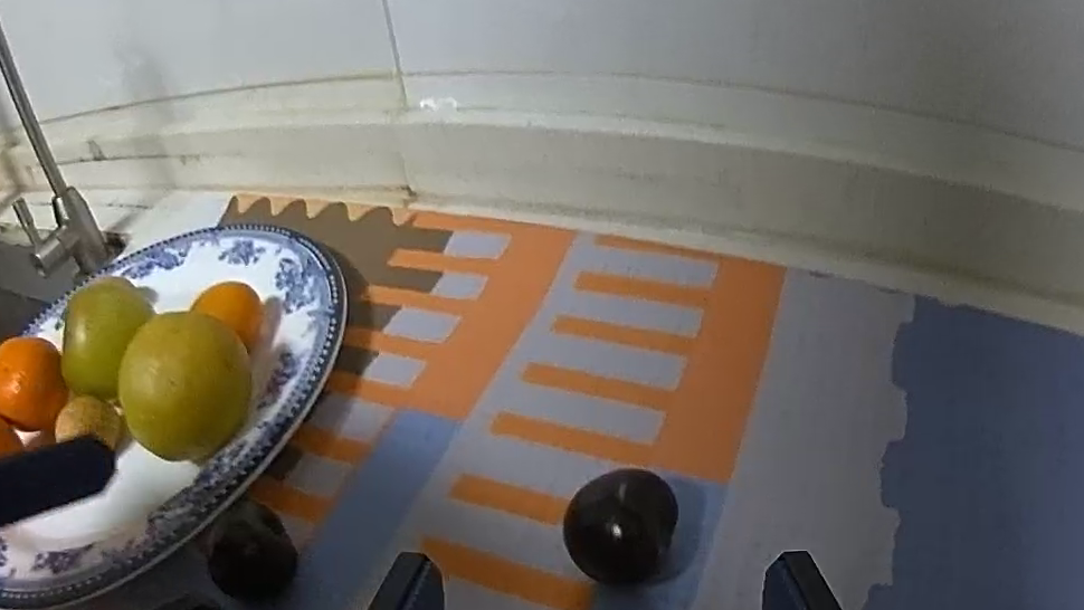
If I pad the canvas so the blue-and-white plate seen at <74, 551> ends up centred, which side needs the extra padding, left or right?
left

Would a small pan to the right move the blue-and-white plate seen at <74, 551> closer to the edge of the picture?
yes

